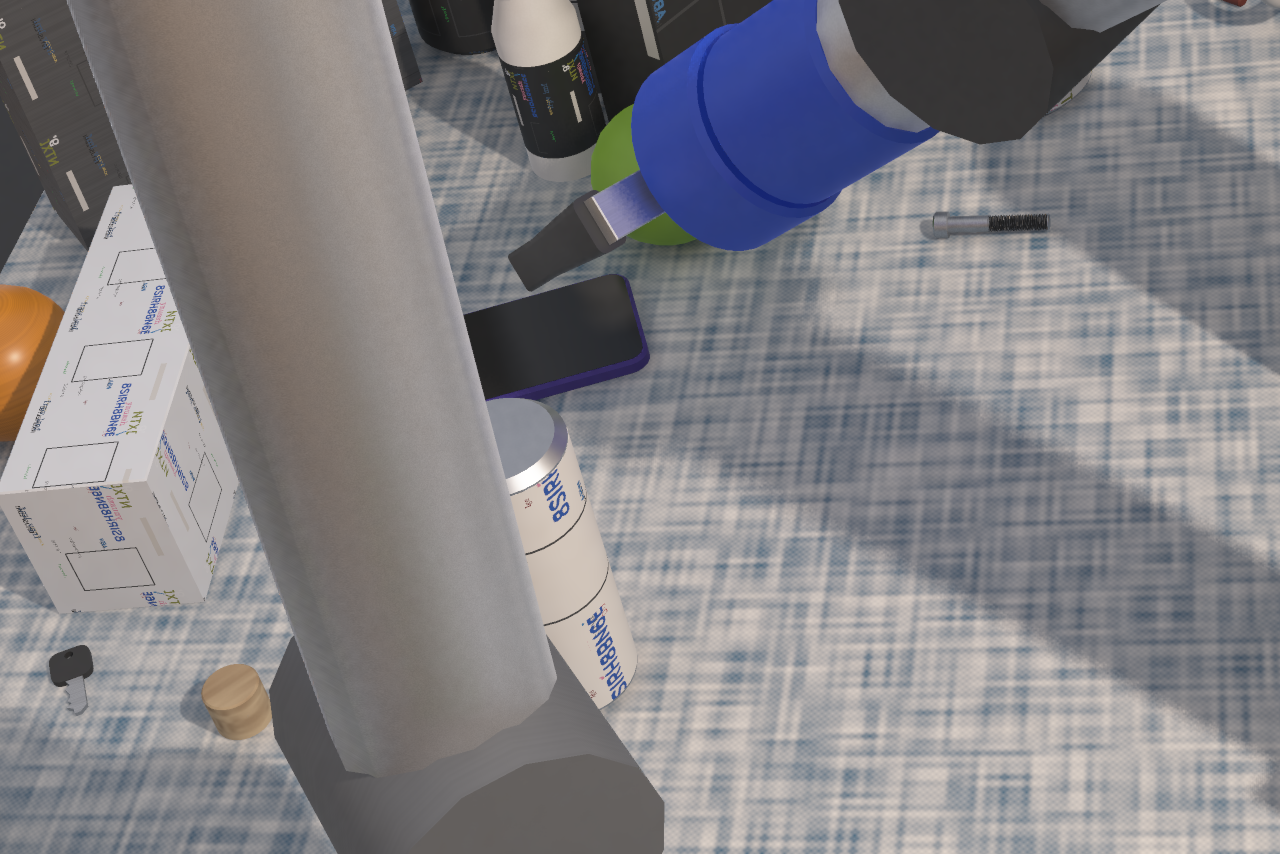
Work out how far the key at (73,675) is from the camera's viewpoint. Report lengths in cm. Around 103.9 cm.
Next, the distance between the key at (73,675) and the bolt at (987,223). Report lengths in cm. Somewhere around 45.9 cm.
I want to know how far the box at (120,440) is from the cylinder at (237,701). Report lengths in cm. Approximately 12.9 cm.
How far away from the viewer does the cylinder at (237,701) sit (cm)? 98.3 cm.
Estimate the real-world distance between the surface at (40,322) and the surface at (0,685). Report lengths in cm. ~18.2 cm
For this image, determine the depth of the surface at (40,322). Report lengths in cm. Maybe 113.4 cm.
